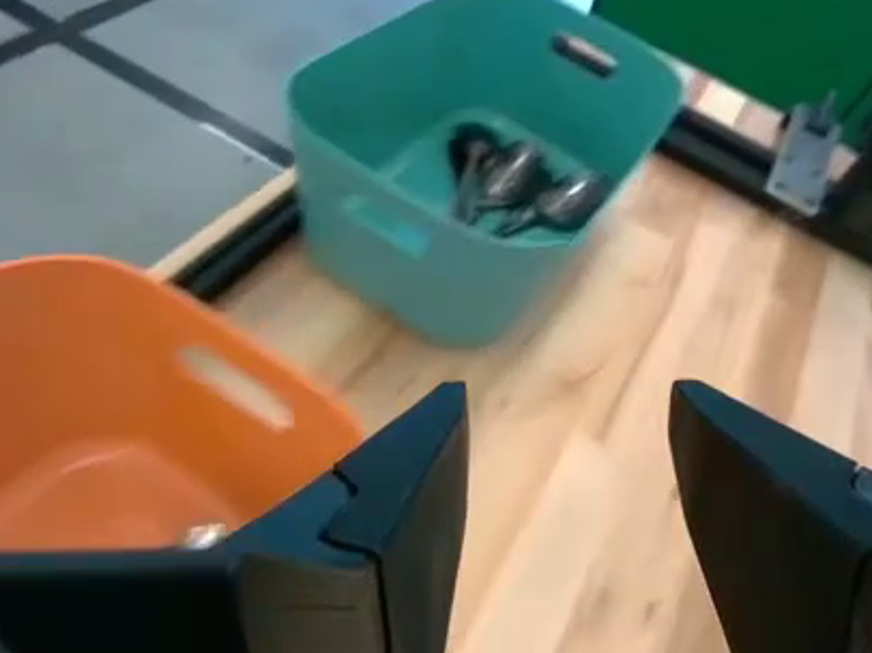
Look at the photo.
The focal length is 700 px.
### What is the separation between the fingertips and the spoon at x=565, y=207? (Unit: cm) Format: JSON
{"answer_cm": 42.3}

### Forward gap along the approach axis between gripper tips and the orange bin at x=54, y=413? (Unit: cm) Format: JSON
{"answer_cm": 17.9}

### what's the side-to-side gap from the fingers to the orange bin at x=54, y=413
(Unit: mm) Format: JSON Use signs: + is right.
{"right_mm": -216}

